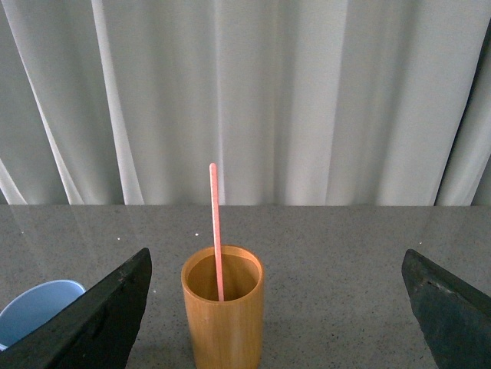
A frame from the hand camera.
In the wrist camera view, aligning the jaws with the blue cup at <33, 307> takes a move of 9.1 inches to the left and 7.7 inches down.
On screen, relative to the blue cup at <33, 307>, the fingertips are higher.
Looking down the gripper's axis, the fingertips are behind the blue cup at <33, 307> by 5.3 inches.
